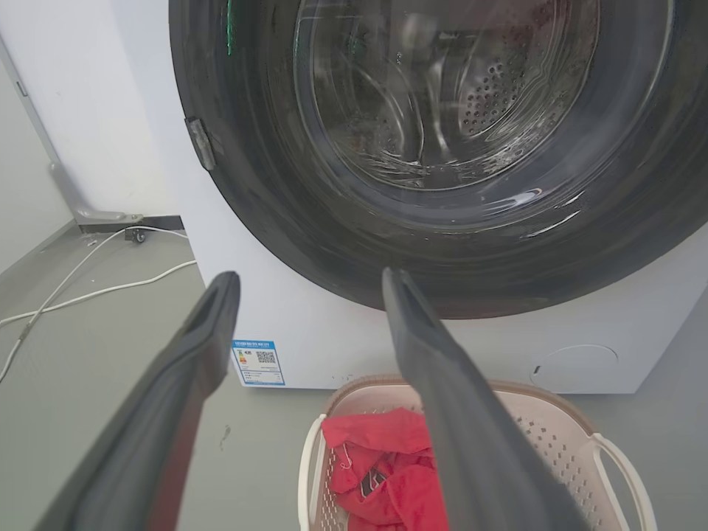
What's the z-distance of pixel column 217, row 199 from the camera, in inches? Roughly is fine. Pixel column 217, row 199 is at a depth of 15 inches.
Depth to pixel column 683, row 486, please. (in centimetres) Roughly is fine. In this image, the depth of pixel column 683, row 486 is roughly 48 centimetres.
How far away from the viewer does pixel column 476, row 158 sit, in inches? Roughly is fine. The camera sees pixel column 476, row 158 at a depth of 16 inches.
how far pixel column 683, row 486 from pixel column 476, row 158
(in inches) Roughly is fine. The distance separating pixel column 683, row 486 and pixel column 476, row 158 is roughly 20 inches.
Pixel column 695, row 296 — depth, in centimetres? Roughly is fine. The distance from the camera to pixel column 695, row 296 is 44 centimetres.
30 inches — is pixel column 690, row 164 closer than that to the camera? yes
